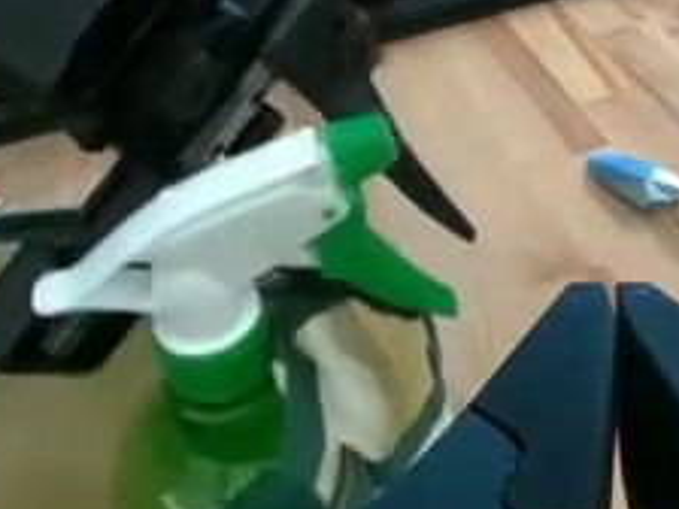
Along the optical axis, pixel (x=556, y=183) is offset behind the green spray bottle at (x=225, y=340) by 24.9 centimeters.
The depth of pixel (x=501, y=213) is 52.4 centimeters.
The range from the camera to pixel (x=168, y=334) is 28.5 centimeters.
